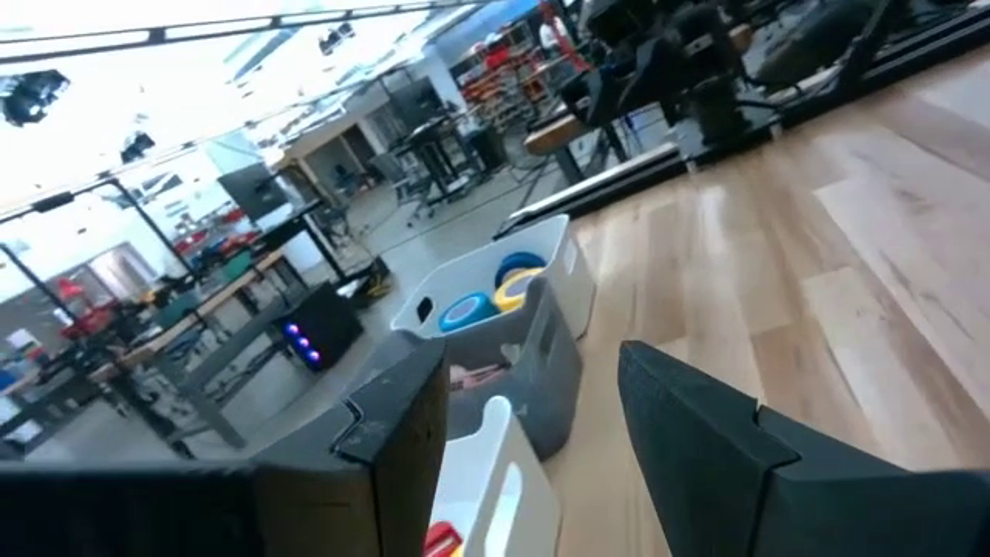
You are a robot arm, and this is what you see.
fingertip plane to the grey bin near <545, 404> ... 20.0 centimetres
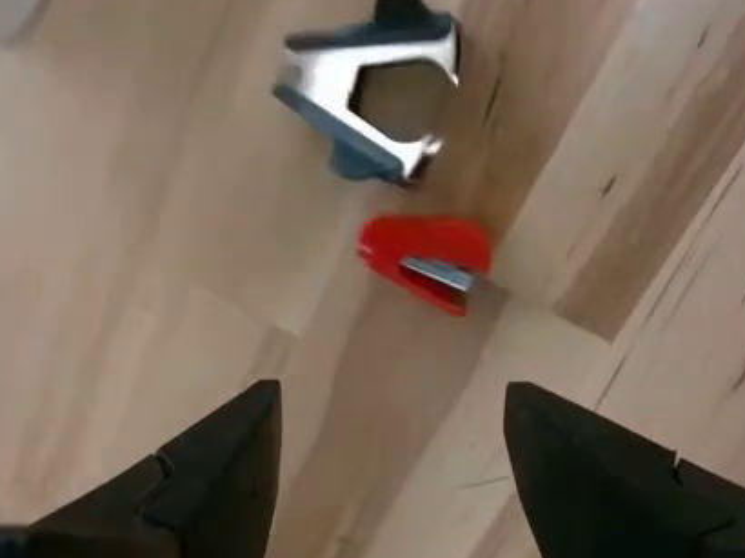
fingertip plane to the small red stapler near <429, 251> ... 7.2 centimetres
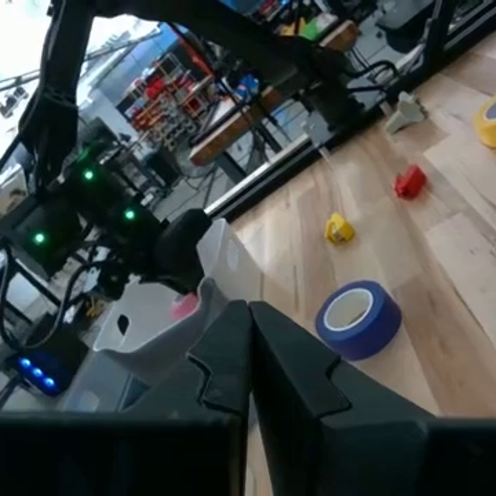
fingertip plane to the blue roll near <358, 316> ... 21.1 centimetres
